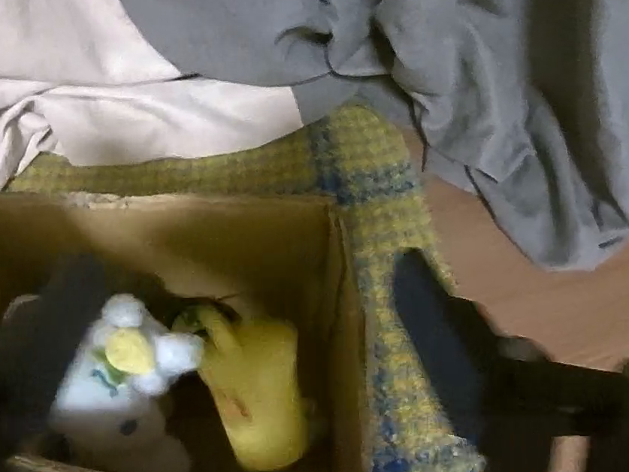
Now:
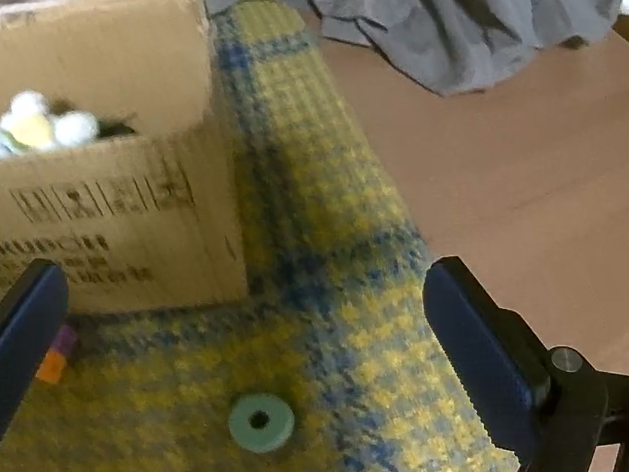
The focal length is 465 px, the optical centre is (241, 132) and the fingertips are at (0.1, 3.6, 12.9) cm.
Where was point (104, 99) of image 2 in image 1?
[204, 279]
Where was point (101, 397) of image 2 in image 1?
out of view
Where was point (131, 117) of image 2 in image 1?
[232, 296]
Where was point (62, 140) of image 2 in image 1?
[167, 367]
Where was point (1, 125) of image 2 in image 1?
[94, 342]
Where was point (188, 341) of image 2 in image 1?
out of view
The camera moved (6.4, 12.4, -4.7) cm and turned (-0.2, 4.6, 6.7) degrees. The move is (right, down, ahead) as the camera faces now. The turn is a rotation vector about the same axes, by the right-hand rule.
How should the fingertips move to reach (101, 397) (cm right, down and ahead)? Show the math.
Same point in image 1: out of view, so can't triangulate
Estimated depth ~ 23.9 cm
Right of the camera ~ -8.5 cm
Down from the camera ~ 16.0 cm
From the fingertips = (right, down, depth) - fingertips = (-8.5, 16.0, 23.9) - (0.1, 3.6, 12.9) = (-8.6, 12.4, 11.0) cm
Between the fingers? no
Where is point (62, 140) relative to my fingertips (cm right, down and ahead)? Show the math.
Same point in image 1: (167, 367)
Lens distortion: too large to triangulate
Estimated depth ~ 26.7 cm
Right of the camera ~ -10.9 cm
Down from the camera ~ 0.5 cm
From the fingertips = (right, down, depth) - fingertips = (-10.9, 0.5, 26.7) - (0.1, 3.6, 12.9) = (-11.0, -3.1, 13.8) cm
Between the fingers? no
